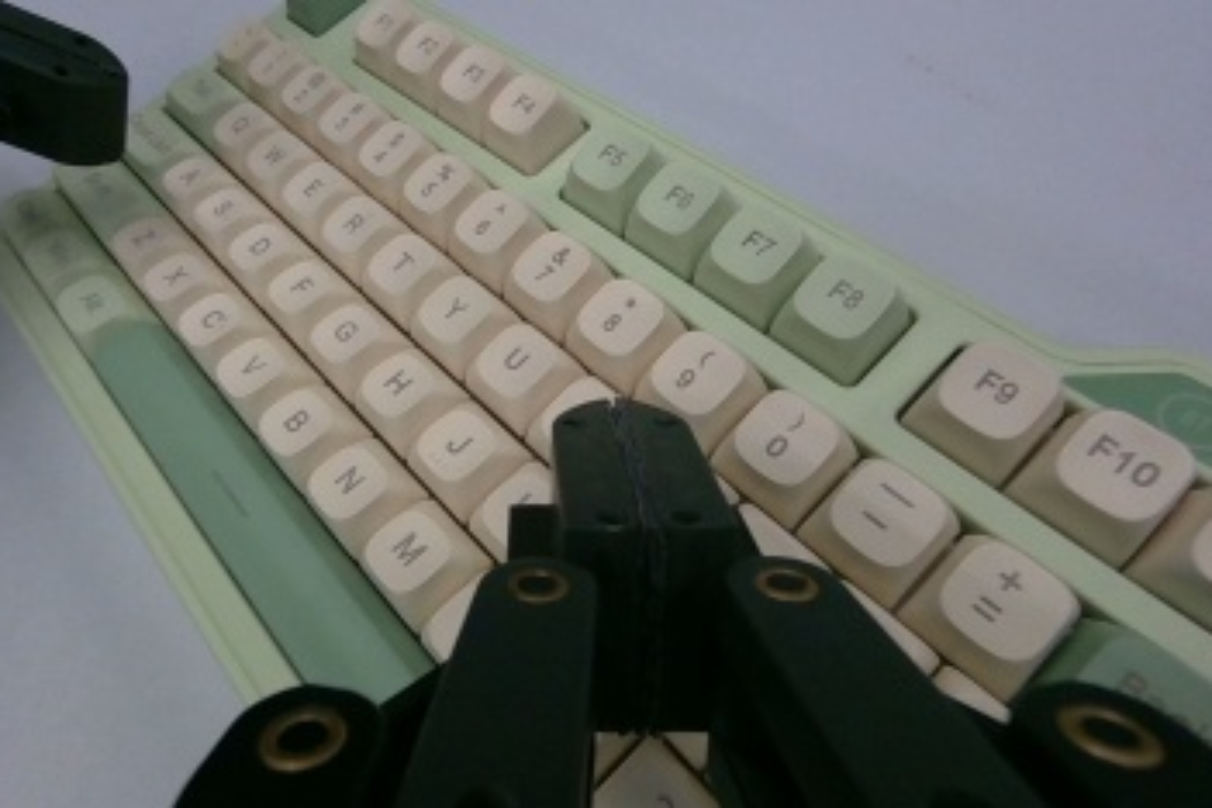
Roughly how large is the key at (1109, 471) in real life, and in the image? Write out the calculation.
Actual size ≈ 1.9 cm
Edge pixels: (1060, 531), (1148, 425)
Apparent size = sqrt((1148 - 1060)^2 + (531 - 425)^2) = 138 px
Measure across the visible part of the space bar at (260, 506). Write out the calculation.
Actual size ≈ 1.7 cm
Edge pixels: (214, 544), (287, 486)
Apparent size = sqrt((287 - 214)^2 + (544 - 486)^2) = 93 px
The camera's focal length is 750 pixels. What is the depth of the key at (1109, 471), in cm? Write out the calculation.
Distance from the camera = focal length * actual size / apparent size = 750 * 1.9 / 138 = 10.3 cm
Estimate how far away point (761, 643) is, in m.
0.061
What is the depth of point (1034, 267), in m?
0.170
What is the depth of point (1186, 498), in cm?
10.7
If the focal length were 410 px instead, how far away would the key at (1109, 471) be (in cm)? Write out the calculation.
Distance from the camera = focal length * actual size / apparent size = 410 * 1.9 / 138 = 5.6 cm
